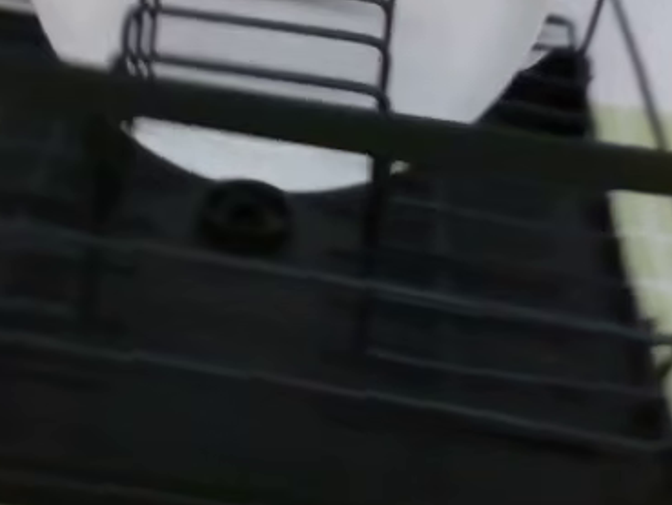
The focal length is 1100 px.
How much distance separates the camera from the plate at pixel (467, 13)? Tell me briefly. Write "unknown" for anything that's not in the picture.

Its depth is about 0.402 metres.

